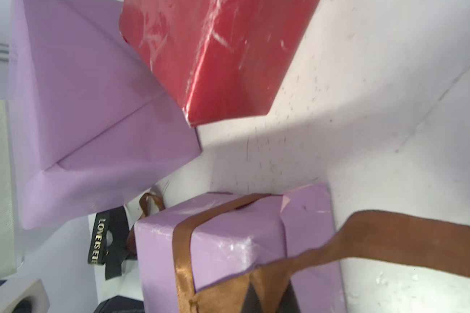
<question>How far sideways must you move the gripper to be aligned with the small lilac gift box near (284, 225)? Answer in inches. Answer in a sentence.</question>
<answer>The off-center distance of the small lilac gift box near (284, 225) from the gripper centerline is 0.4 in to the right.</answer>
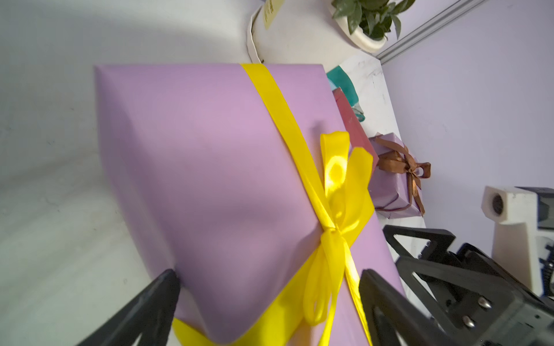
<question>How far sideways must you move the gripper to be aligned with the brown bow? Answer in inches. Answer in a sentence.</question>
<answer>The off-center distance of the brown bow from the gripper centerline is 8.9 in to the right.</answer>
